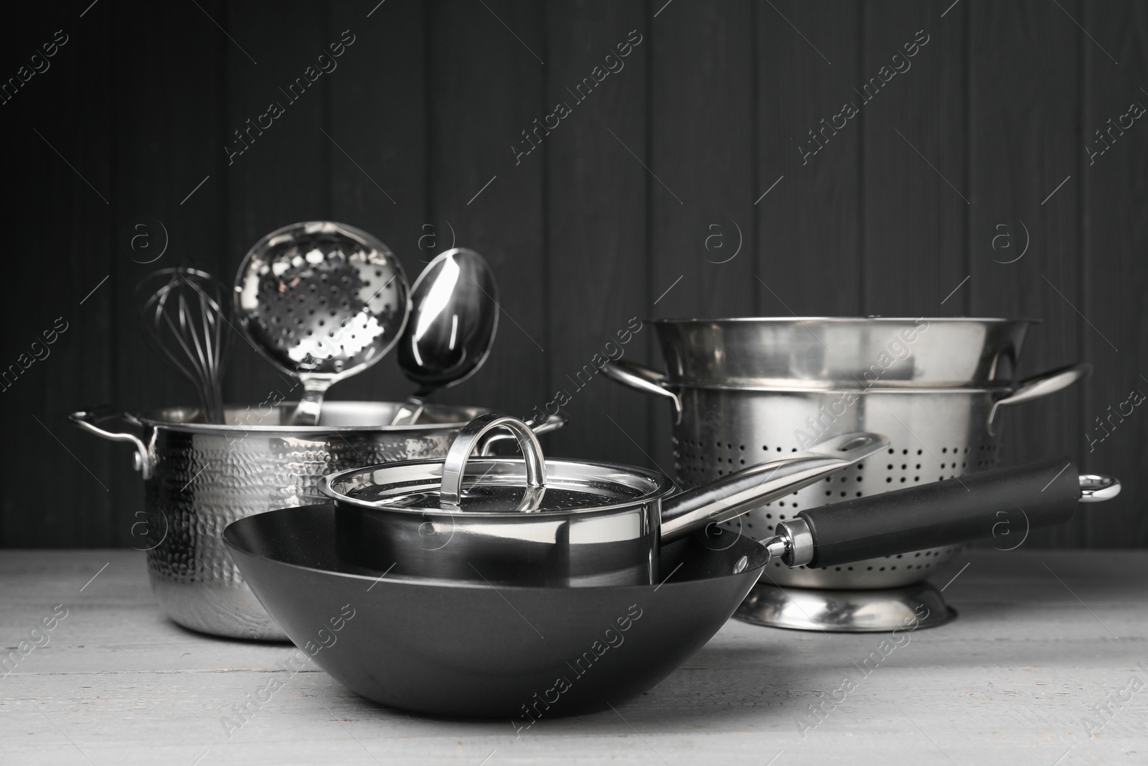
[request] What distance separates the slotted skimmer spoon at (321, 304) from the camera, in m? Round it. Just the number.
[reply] 0.95
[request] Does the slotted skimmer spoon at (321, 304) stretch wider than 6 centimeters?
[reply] Yes.
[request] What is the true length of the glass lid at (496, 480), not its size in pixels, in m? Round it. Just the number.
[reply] 0.17
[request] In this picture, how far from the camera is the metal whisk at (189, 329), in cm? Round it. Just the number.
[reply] 111
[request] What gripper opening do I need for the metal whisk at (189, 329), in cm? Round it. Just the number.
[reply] 5
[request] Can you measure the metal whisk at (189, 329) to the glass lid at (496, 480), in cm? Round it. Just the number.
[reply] 40
